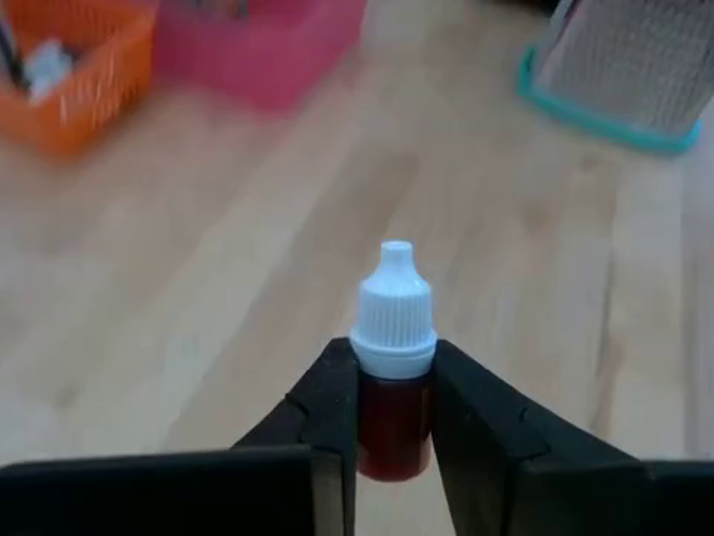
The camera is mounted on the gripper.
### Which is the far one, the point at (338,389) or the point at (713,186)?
The point at (713,186) is the more distant one.

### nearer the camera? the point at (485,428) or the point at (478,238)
That would be the point at (485,428).

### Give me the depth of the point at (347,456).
It's 0.060 m away.

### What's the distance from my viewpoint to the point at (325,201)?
0.314 m from the camera.

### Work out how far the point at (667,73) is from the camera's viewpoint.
Approximately 0.359 m.

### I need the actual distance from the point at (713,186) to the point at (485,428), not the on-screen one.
~0.409 m

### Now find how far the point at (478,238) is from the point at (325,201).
They're about 0.102 m apart.

